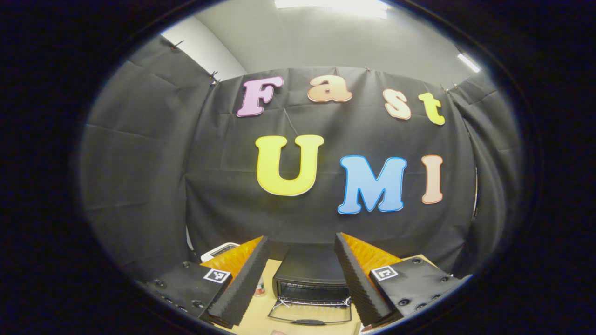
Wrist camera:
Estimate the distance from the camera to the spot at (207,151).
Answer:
Close to 30.9 in.
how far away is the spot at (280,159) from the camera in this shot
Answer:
29.4 in from the camera.
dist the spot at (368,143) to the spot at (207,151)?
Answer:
Looks like 36.2 in.
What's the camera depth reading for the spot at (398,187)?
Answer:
Roughly 25.2 in from the viewpoint.
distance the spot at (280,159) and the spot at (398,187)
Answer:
Estimated: 25.1 in.
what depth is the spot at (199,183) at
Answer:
29.6 in or so.
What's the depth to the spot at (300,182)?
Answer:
That's 27.7 in.
